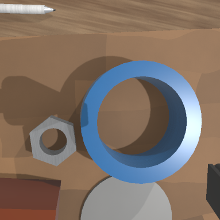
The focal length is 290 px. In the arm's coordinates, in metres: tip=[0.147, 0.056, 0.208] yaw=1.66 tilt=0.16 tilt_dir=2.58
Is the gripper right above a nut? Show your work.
Nut: pixel (48, 153)
Where the gripper would land: (78, 127)
Error right in the picture ≈ -0.026 m
Error up in the picture ≈ -0.021 m
Picture right, in the arm's axes = (cos(yaw), sin(yaw)) = (cos(1.66), sin(1.66)) = (-0.089, 0.996)
Picture up, in the arm's axes = (-sin(yaw), cos(yaw)) = (-0.996, -0.089)
Move = error right × picture right + error up × picture up = -0.026 × (-0.089, 0.996) + (-0.021) × (-0.996, -0.089) = (0.023, -0.024) m
Goal = tip + move = (0.147, 0.056) + (0.023, -0.024) = (0.170, 0.032) m
Length of the move = √(0.023² + (-0.024)²) = 0.033 m
Lined up (within 0.02 m)? 0.033 ≥ 0.02, so no
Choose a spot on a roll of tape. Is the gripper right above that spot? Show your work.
Roll of tape: pixel (174, 135)
Where the gripper would land: (78, 127)
Error right in the picture ≈ 0.088 m
Error up in the picture ≈ -0.005 m
Picture right, in the arm's axes = (cos(yaw), sin(yaw)) = (cos(1.66), sin(1.66)) = (-0.089, 0.996)
Picture up, in the arm's axes = (-sin(yaw), cos(yaw)) = (-0.996, -0.089)
Move = error right × picture right + error up × picture up = 0.088 × (-0.089, 0.996) + (-0.005) × (-0.996, -0.089) = (-0.003, 0.088) m
Goal = tip + move = (0.147, 0.056) + (-0.003, 0.088) = (0.144, 0.144) m
Length of the move = √((-0.003)² + 0.088²) = 0.088 m
Lined up (within 0.02 m)? 0.088 ≥ 0.02, so no
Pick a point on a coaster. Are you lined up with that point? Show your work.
Coaster: pixel (126, 205)
Where the gripper would land: (78, 127)
Error right in the picture ≈ 0.046 m
Error up in the picture ≈ -0.076 m
Picture right, in the arm's axes = (cos(yaw), sin(yaw)) = (cos(1.66), sin(1.66)) = (-0.089, 0.996)
Picture up, in the arm's axes = (-sin(yaw), cos(yaw)) = (-0.996, -0.089)
Move = error right × picture right + error up × picture up = 0.046 × (-0.089, 0.996) + (-0.076) × (-0.996, -0.089) = (0.072, 0.053) m
Goal = tip + move = (0.147, 0.056) + (0.072, 0.053) = (0.219, 0.109) m
Length of the move = √(0.072² + 0.053²) = 0.089 m
Lined up (within 0.02 m)? 0.089 ≥ 0.02, so no
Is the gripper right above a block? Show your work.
Block: pixel (0, 203)
Where the gripper would land: (78, 127)
Error right in the picture ≈ -0.057 m
Error up in the picture ≈ -0.047 m
Picture right, in the arm's axes = (cos(yaw), sin(yaw)) = (cos(1.66), sin(1.66)) = (-0.089, 0.996)
Picture up, in the arm's axes = (-sin(yaw), cos(yaw)) = (-0.996, -0.089)
Move = error right × picture right + error up × picture up = -0.057 × (-0.089, 0.996) + (-0.047) × (-0.996, -0.089) = (0.052, -0.053) m
Goal = tip + move = (0.147, 0.056) + (0.052, -0.053) = (0.199, 0.003) m
Length of the move = √(0.052² + (-0.053)²) = 0.074 m
Lined up (within 0.02 m)? 0.074 ≥ 0.02, so no
